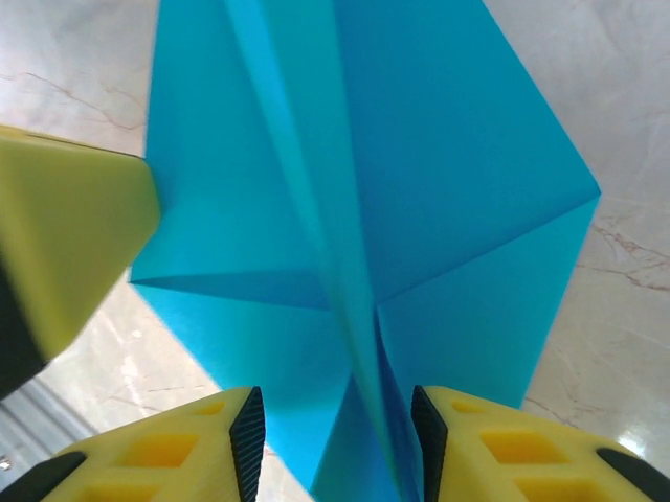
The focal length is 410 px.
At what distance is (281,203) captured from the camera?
93mm

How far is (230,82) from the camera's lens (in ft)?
0.289

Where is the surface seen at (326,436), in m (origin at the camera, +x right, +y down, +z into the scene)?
(-0.001, 0.048, 0.108)

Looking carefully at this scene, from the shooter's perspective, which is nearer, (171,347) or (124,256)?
(124,256)

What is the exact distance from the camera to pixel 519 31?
0.076 metres

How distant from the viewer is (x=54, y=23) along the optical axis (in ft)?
0.447

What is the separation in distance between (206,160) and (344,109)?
3.3 centimetres

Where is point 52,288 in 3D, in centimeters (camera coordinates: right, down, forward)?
(-4.3, 0.5, 6.3)

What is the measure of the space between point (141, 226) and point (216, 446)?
47 mm

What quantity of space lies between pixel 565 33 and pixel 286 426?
10.7 centimetres

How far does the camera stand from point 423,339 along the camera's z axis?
0.318ft

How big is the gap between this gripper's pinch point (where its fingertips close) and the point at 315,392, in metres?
0.012

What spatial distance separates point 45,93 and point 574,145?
0.170 meters

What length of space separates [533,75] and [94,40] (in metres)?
0.129

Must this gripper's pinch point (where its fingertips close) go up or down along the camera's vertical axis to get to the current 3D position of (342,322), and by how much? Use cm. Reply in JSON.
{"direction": "up", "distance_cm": 1.9}

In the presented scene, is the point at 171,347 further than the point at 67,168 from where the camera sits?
Yes

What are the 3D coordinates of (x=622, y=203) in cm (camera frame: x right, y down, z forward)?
(5.4, -0.9, 7.5)

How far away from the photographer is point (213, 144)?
90mm

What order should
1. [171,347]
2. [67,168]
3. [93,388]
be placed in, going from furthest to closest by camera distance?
1. [93,388]
2. [171,347]
3. [67,168]

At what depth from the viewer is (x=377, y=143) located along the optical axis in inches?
3.56

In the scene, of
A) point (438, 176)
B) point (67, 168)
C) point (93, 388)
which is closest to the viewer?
point (67, 168)

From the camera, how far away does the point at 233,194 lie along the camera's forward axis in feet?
0.304

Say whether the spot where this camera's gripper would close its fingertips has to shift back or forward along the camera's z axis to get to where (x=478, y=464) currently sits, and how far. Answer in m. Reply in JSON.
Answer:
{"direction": "back", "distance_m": 0.034}

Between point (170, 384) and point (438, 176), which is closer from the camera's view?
point (438, 176)

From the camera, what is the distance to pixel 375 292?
99 millimetres

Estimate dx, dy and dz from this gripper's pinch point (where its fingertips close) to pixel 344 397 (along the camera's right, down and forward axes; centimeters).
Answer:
(0.2, 0.1, 1.0)

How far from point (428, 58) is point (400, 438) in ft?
0.291
